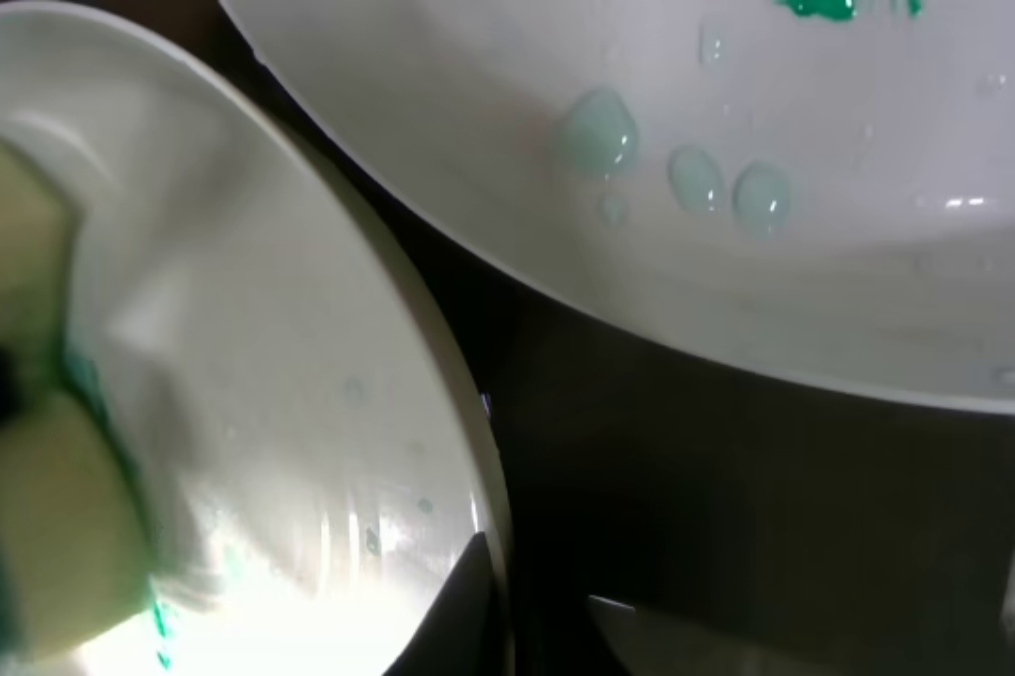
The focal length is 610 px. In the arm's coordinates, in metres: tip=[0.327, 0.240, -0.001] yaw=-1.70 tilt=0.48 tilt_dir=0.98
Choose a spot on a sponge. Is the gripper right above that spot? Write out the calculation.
Sponge: pixel (49, 489)
Where the gripper would land: (525, 538)
Gap right in the picture ≈ -0.099 m
Gap up in the picture ≈ -0.004 m
Picture right, in the arm's axes = (cos(yaw), sin(yaw)) = (cos(-1.70), sin(-1.70)) = (-0.129, -0.992)
Picture up, in the arm's axes = (-sin(yaw), cos(yaw)) = (0.992, -0.129)
Move = gap right × picture right + gap up × picture up = -0.099 × (-0.129, -0.992) + (-0.004) × (0.992, -0.129) = (0.009, 0.099) m
Goal = tip + move = (0.327, 0.240) + (0.009, 0.099) = (0.336, 0.339) m
Length of the move = √(0.009² + 0.099²) = 0.099 m
Lined up (within 0.02 m)? 0.099 ≥ 0.02, so no
